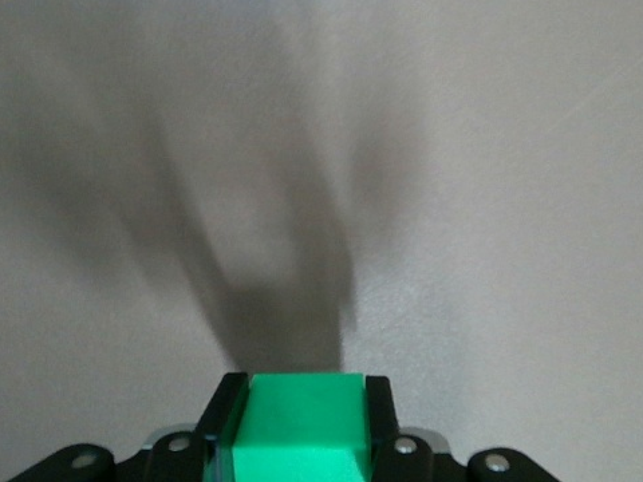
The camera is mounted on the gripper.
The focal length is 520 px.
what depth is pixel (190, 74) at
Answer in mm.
The depth of pixel (190, 74) is 153 millimeters.

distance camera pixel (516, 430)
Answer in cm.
Looking through the camera, pixel (516, 430) is about 20.7 centimeters away.

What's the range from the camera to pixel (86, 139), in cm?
Pixel (86, 139) is at a depth of 15.9 centimeters.

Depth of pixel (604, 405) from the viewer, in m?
Along the camera's viewing axis, pixel (604, 405) is 0.203 meters out.

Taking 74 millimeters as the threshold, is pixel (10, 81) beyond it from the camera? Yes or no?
Yes.

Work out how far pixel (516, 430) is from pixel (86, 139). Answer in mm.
A straight line from pixel (516, 430) to pixel (86, 139) would be 190 millimeters long.

